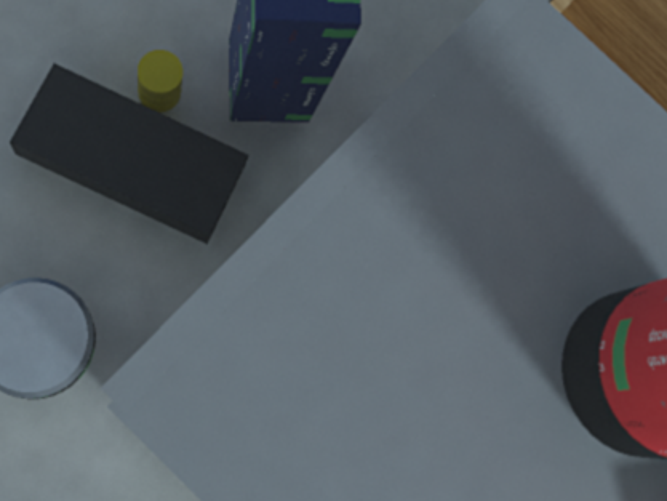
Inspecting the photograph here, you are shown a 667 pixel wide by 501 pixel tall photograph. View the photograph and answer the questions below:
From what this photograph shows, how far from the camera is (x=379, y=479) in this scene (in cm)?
43.8

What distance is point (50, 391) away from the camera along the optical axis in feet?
2.285

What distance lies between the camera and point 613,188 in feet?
1.578

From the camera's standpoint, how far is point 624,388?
0.402 metres

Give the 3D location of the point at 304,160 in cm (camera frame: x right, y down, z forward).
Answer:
(-2.3, -7.2, 79.2)

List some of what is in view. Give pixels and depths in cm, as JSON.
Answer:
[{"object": "box", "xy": [293, 16], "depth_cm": 58.7}, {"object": "can", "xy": [32, 338], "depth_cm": 69.8}]

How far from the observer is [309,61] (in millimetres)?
657

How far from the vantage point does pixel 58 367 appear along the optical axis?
698mm

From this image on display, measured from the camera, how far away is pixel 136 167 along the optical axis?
28.72 inches

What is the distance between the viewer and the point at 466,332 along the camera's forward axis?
45.6cm
